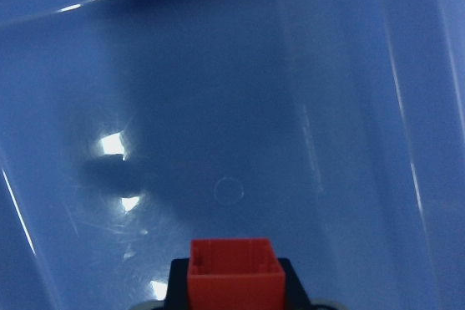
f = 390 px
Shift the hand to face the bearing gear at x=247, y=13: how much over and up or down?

not in the image

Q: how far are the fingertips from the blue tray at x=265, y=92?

9.3cm

